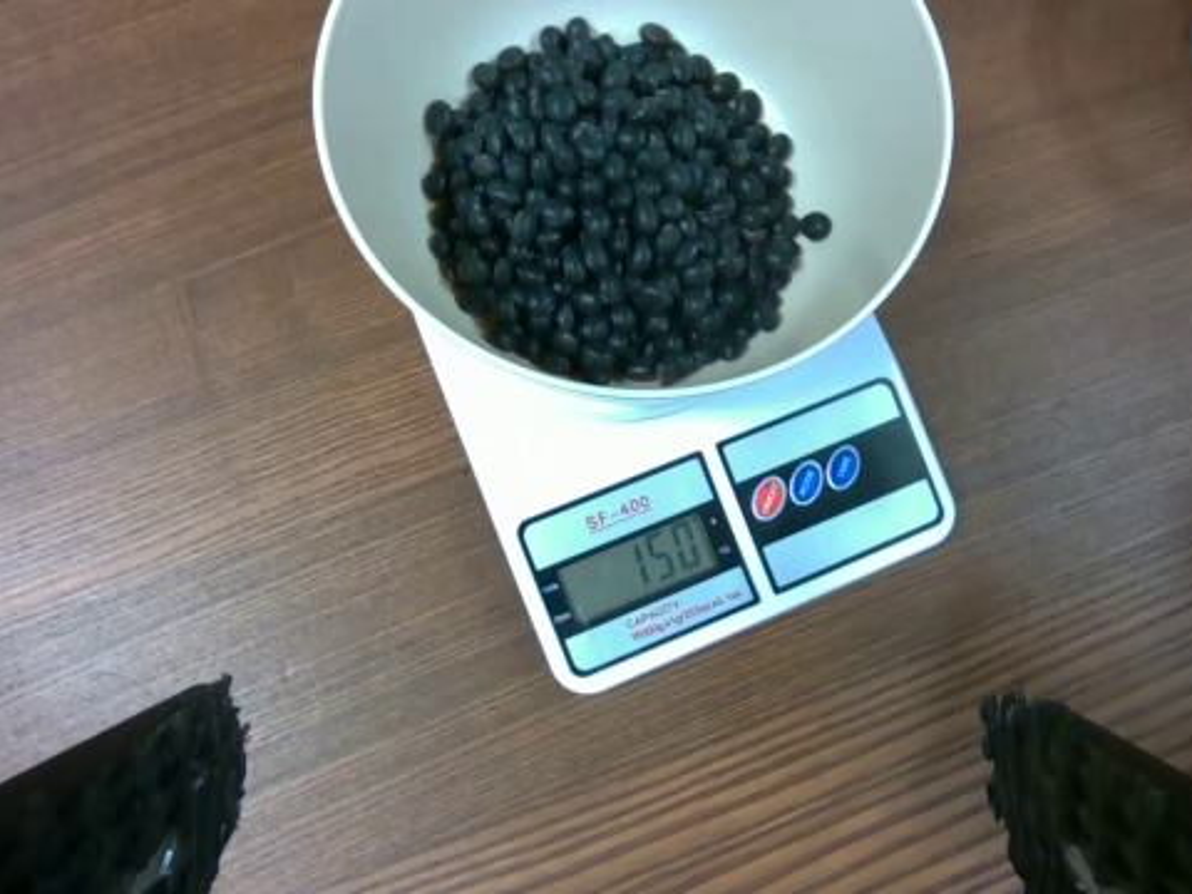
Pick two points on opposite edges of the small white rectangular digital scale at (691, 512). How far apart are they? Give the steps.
Physical size ≈ 15.0 cm
Opposite edges: (493, 514), (892, 354)
Size in pixels = √((892 − 493)² + (514 − 354)²) = 430 px
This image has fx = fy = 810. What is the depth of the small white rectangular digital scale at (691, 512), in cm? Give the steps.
Depth = focal length × physical size / size in pixels = 810 × 15.0 / 430 = 28.3 cm
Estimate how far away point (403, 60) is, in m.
0.239
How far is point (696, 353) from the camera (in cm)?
25.4
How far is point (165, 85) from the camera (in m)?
0.311
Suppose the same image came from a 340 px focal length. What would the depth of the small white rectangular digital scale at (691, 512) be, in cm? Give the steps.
Depth = focal length × physical size / size in pixels = 340 × 15.0 / 430 = 11.9 cm
